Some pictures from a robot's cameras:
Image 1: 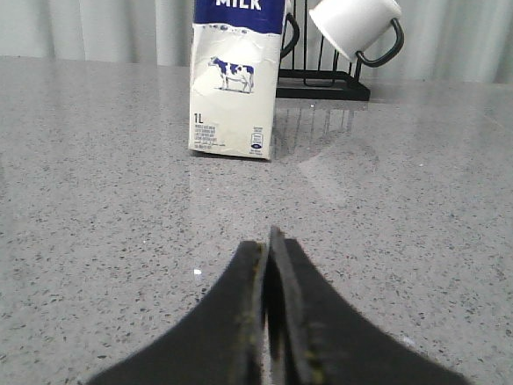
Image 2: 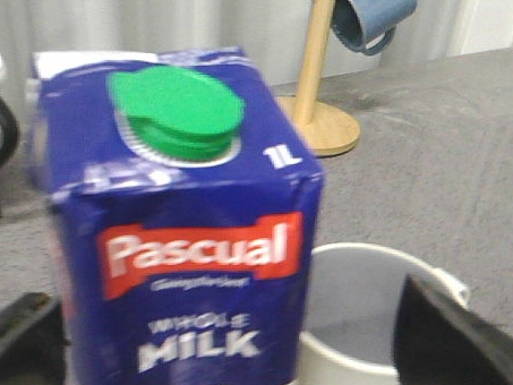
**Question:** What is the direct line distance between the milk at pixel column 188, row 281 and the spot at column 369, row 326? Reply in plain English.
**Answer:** The distance from the milk at pixel column 188, row 281 to the spot at column 369, row 326 is 154 mm.

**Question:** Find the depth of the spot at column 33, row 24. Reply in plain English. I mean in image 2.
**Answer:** From the lens, the spot at column 33, row 24 is about 563 mm away.

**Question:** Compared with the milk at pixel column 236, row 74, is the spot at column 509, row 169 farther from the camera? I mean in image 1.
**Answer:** Yes

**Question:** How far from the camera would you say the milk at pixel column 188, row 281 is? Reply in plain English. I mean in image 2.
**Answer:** Seen from the camera, the milk at pixel column 188, row 281 lies at a depth of 155 mm.

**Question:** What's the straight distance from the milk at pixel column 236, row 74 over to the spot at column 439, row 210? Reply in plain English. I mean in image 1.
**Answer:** The Euclidean distance from the milk at pixel column 236, row 74 to the spot at column 439, row 210 measures 192 mm.

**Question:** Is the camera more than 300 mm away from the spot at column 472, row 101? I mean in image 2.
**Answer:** Yes

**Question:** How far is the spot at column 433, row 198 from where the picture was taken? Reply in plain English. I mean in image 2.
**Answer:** The spot at column 433, row 198 appears at a camera distance of 517 mm.

